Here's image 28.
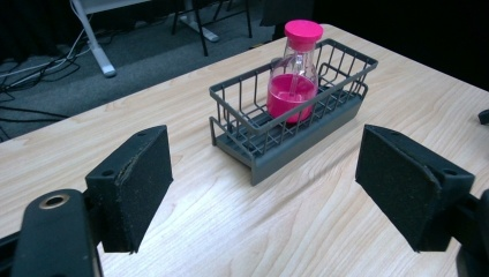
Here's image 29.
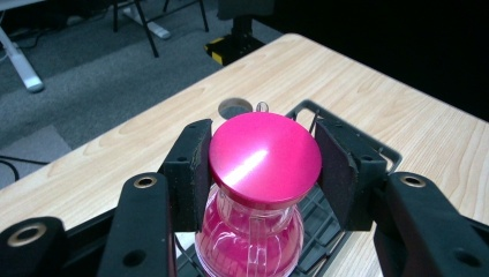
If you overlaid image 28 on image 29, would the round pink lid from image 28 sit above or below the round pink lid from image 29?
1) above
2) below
1) above
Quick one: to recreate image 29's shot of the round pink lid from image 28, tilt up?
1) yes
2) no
1) yes
